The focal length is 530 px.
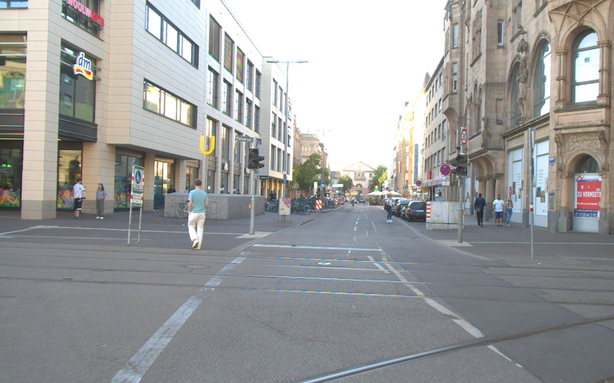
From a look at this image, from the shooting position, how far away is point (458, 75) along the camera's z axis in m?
47.5

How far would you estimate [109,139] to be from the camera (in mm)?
29505

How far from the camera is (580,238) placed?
21.2m

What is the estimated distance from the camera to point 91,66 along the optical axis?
27341mm

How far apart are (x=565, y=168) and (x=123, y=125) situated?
2240 cm

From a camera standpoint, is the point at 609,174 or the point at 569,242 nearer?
the point at 569,242

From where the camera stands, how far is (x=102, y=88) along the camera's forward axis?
28878 mm

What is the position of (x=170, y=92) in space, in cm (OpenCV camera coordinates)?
(-889, -614, 3481)

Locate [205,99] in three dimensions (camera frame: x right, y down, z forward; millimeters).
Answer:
(-8912, -7673, 46861)

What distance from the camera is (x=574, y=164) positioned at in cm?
2272

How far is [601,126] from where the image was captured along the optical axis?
69.9 feet

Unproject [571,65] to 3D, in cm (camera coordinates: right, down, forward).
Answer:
(1142, -522, 2286)

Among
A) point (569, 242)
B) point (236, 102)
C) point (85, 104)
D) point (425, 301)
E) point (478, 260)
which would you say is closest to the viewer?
point (425, 301)

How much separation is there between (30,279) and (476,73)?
108 feet

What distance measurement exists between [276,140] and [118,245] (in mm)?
61955

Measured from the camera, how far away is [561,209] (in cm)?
2297

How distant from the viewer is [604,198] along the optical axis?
21.6 m

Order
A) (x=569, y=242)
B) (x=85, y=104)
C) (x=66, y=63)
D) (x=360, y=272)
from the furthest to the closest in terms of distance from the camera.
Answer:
(x=85, y=104) → (x=66, y=63) → (x=569, y=242) → (x=360, y=272)

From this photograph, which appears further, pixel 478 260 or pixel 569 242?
pixel 569 242

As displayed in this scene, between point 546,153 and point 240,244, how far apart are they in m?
16.7

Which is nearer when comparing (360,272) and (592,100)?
(360,272)

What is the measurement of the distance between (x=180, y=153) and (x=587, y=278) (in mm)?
29686

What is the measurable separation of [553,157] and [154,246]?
694 inches
